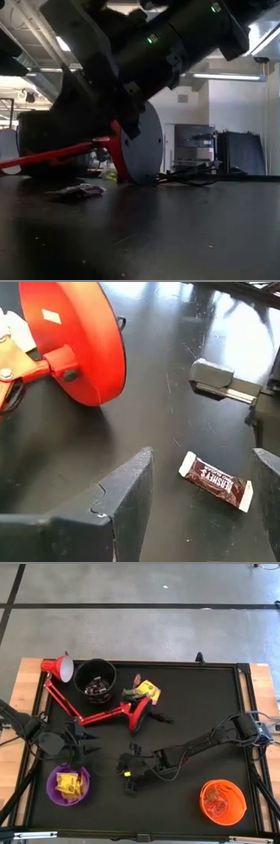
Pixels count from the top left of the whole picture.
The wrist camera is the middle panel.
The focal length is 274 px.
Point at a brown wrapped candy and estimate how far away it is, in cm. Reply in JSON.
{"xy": [215, 479], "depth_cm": 27.8}
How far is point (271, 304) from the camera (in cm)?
59.9
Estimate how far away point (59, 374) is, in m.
0.240
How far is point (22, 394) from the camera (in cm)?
21.4
